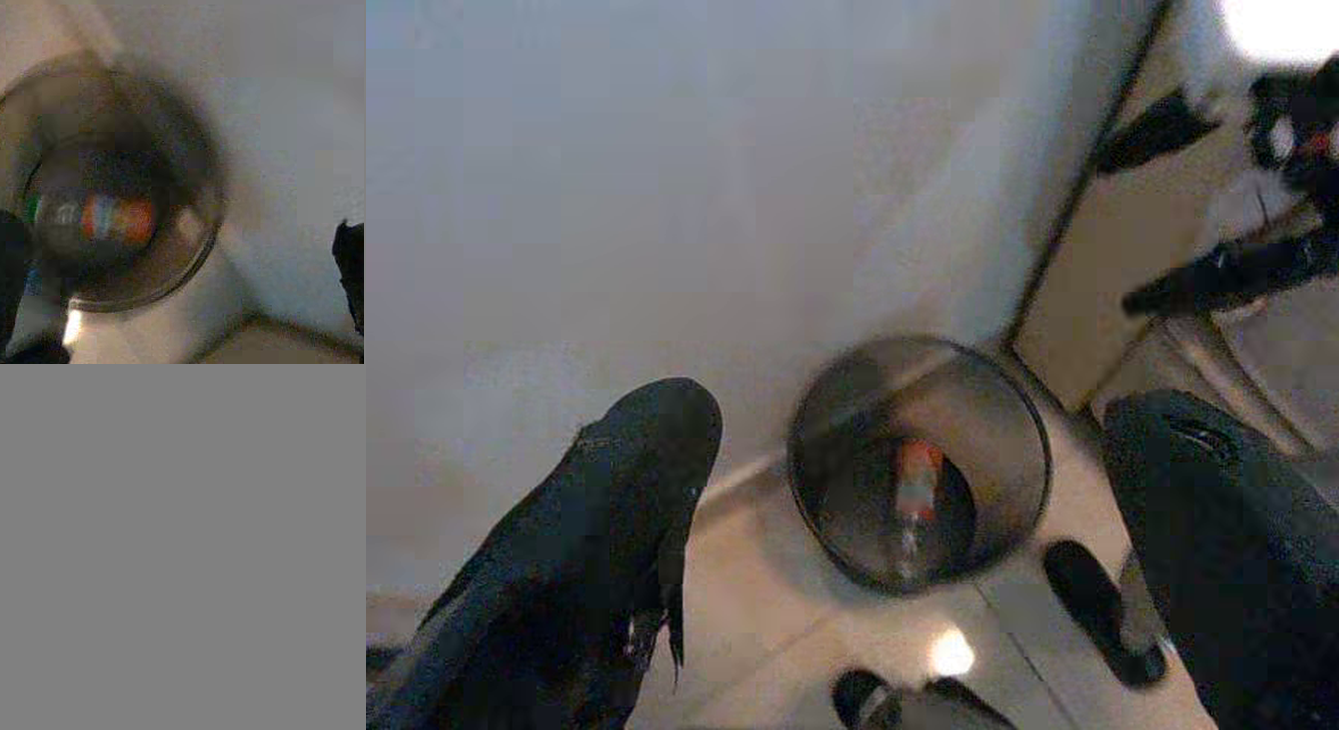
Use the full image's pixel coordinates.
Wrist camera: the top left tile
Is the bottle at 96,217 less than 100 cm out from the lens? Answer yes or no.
yes
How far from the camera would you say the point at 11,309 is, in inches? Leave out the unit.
3.1
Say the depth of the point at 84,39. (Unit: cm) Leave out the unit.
67.2
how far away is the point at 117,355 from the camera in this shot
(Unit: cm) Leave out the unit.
68.3
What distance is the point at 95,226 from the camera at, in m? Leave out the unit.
0.610
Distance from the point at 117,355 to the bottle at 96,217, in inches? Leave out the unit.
8.8
